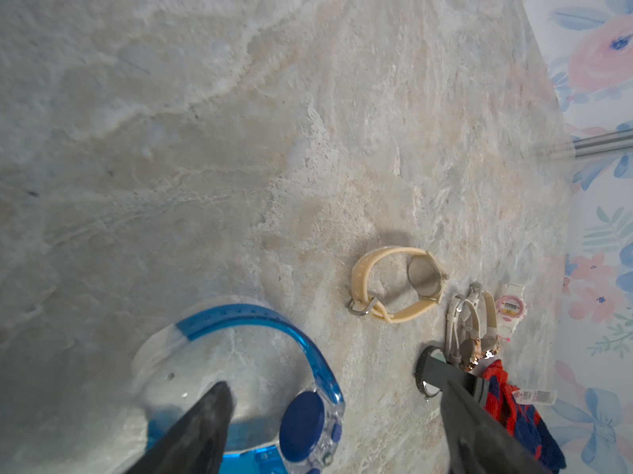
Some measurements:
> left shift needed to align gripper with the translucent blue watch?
yes
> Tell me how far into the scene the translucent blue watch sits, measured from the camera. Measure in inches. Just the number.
4.9
